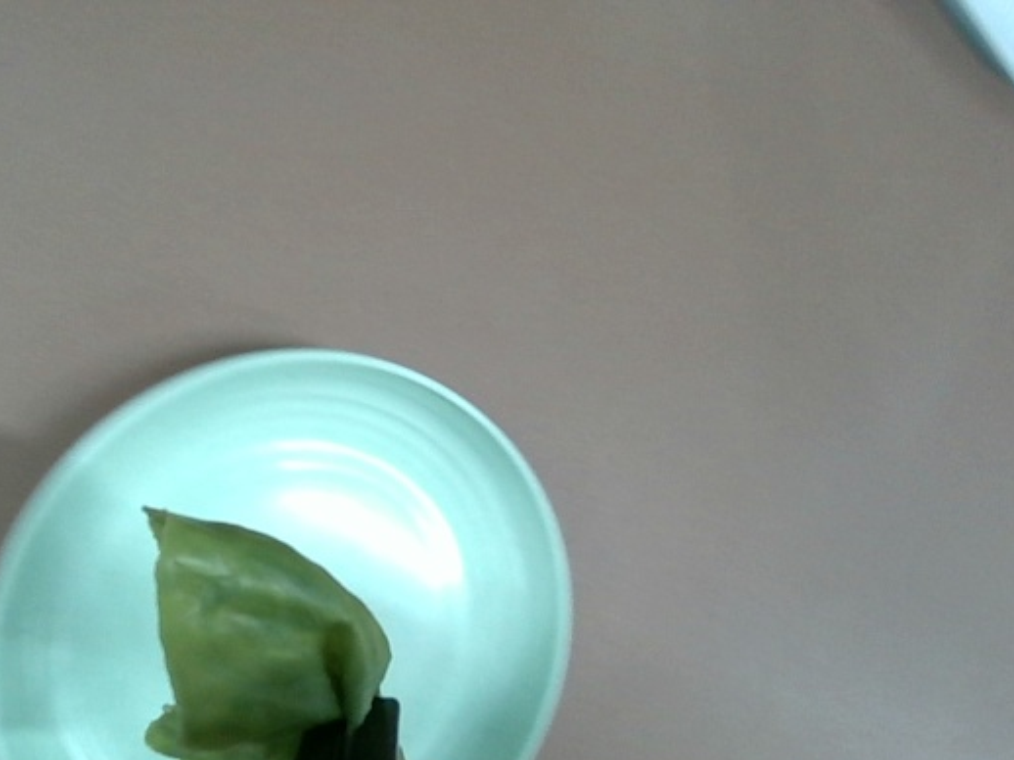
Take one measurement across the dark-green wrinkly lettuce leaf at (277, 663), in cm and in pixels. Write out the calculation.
Real size ≈ 4.5 cm
Endpoints: (164, 665), (387, 663)
Apparent size = √((387 − 164)² + (665 − 663)²) = 223 px
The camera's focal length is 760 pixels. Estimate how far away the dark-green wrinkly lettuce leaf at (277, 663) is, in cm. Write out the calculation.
Depth = focal length × real size ÷ apparent size = 760 × 4.5 ÷ 223 = 15.3 cm
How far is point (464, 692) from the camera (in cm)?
26.5
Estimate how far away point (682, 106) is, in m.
0.297
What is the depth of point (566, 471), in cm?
29.3
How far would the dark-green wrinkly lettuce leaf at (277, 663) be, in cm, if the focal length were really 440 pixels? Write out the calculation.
Depth = focal length × real size ÷ apparent size = 440 × 4.5 ÷ 223 = 8.9 cm
